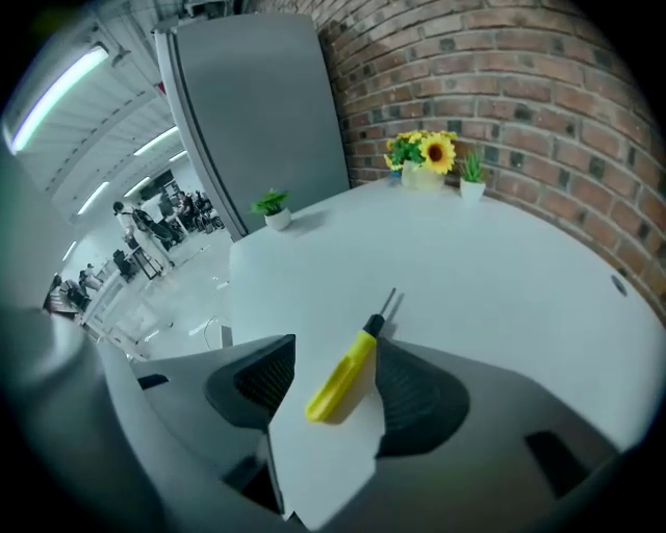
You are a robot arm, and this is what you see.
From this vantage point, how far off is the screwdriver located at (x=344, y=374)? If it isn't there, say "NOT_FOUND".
The camera is 108 mm from the screwdriver located at (x=344, y=374).

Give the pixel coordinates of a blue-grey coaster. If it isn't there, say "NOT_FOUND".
NOT_FOUND

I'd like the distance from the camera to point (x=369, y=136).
Maybe 500 mm.

